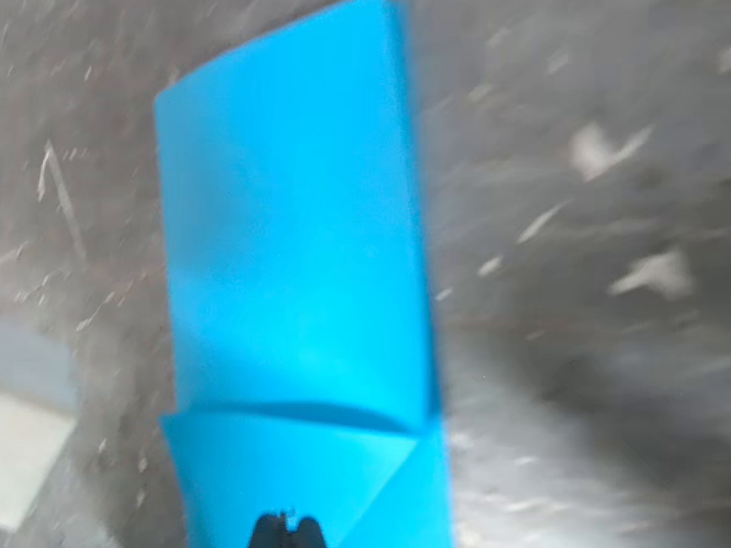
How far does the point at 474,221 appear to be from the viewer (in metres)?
0.132

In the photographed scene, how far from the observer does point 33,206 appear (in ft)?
0.856

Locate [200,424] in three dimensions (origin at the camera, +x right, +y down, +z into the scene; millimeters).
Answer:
(-56, 46, 187)

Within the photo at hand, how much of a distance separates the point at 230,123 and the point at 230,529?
4.73 inches

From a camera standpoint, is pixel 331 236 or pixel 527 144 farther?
pixel 331 236

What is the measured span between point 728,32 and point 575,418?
0.072m

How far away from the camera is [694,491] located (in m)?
0.112

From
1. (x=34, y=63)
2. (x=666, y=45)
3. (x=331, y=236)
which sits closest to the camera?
(x=666, y=45)

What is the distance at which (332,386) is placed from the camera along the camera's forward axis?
15.6cm

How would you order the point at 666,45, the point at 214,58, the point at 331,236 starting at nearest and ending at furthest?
the point at 666,45
the point at 331,236
the point at 214,58

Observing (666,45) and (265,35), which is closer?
(666,45)

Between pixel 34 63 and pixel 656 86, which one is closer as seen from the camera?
pixel 656 86

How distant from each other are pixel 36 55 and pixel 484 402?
0.857 ft

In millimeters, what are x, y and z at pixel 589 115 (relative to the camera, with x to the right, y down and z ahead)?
(44, -30, 118)

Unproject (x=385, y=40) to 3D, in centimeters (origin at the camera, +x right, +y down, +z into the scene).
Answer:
(0.4, -5.6, 14.2)

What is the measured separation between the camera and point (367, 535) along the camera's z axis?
0.151m

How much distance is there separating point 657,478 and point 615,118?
0.063 meters

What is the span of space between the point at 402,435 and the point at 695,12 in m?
0.103

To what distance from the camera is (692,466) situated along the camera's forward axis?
11.2 centimetres

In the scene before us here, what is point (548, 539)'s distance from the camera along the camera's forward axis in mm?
127

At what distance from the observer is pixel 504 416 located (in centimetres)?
13.0

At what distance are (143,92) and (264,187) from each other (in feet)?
0.253

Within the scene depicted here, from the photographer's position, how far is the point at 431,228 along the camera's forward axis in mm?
138
